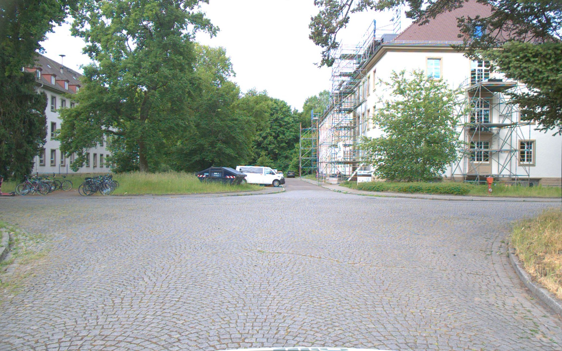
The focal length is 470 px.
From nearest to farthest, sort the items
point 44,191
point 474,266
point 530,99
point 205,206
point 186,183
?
point 474,266 < point 530,99 < point 205,206 < point 44,191 < point 186,183

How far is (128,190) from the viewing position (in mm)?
29399

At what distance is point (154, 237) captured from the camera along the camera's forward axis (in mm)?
10993

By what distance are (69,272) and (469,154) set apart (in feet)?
131

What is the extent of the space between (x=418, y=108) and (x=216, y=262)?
2932 centimetres

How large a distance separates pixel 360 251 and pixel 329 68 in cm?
586

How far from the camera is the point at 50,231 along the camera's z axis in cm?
1328

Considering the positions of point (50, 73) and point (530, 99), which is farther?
point (50, 73)

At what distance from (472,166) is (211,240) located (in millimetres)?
36650

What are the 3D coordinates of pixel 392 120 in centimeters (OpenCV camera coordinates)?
(859, -402, 3800)

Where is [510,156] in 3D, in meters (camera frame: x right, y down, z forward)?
(20.09, -1.41, 42.15)

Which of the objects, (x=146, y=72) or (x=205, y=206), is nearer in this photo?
(x=205, y=206)

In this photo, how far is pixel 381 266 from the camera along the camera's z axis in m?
7.67

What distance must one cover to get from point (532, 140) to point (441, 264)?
3965cm

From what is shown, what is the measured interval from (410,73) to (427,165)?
790 centimetres

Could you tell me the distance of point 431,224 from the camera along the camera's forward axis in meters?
14.3

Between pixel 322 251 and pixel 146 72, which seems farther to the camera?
pixel 146 72

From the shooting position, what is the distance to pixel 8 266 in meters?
8.08

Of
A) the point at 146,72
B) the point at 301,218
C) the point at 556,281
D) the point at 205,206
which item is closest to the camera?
the point at 556,281

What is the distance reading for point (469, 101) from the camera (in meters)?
42.0

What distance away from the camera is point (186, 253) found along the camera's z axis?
8653 mm

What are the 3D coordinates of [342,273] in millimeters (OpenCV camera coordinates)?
(838, 1428, 6996)

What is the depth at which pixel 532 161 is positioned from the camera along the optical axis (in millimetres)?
42355
